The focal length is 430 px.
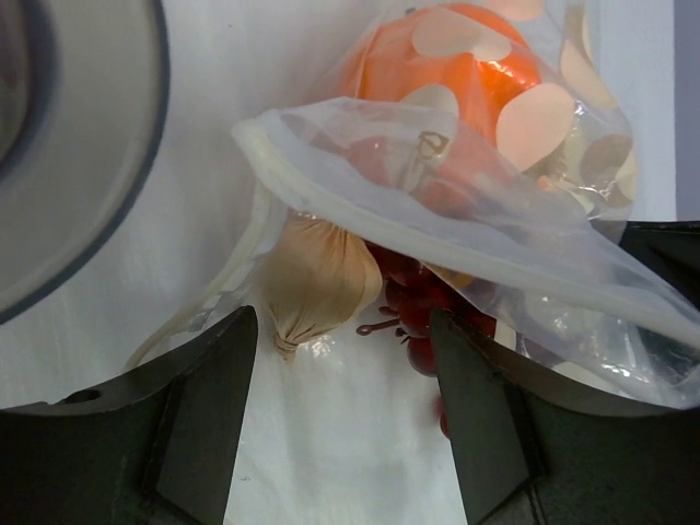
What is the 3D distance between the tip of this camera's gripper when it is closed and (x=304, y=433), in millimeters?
63

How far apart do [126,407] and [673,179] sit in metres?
0.49

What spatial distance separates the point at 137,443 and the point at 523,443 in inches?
2.53

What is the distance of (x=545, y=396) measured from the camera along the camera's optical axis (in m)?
0.07

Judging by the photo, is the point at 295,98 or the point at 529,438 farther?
the point at 295,98

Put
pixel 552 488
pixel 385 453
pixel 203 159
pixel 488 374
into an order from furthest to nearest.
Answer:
pixel 385 453 → pixel 203 159 → pixel 488 374 → pixel 552 488

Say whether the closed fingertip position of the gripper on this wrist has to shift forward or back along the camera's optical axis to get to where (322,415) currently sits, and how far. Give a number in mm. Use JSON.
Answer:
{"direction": "forward", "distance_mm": 36}

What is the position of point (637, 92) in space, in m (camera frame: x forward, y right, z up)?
(0.349, 0.236, 0.144)

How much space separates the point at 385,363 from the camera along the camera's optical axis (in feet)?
0.67

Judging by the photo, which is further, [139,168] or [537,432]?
[139,168]

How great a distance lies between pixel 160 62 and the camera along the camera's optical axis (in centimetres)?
14.2

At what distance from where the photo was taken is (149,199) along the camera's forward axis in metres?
0.14

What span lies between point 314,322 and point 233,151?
0.229ft

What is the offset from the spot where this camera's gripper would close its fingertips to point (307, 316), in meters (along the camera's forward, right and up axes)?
(0.001, -0.014, 0.002)

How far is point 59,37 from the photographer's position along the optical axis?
0.13 m

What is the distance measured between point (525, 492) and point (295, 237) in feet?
0.32

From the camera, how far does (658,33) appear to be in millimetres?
369

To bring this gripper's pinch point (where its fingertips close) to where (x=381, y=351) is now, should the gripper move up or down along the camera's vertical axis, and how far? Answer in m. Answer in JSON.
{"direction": "down", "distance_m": 0.021}

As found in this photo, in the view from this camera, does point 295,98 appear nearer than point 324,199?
No

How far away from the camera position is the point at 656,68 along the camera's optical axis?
0.37 m

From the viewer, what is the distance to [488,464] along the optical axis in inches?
3.66

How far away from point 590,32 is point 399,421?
30.0 centimetres

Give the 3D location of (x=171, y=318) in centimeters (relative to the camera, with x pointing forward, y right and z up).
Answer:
(14.8, -6.3, -1.8)

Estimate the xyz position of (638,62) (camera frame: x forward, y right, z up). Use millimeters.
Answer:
(348, 237, 168)

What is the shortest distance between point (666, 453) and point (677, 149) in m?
0.48

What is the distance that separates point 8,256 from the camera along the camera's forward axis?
122 mm

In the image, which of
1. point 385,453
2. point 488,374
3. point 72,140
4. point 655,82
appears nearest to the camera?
point 488,374
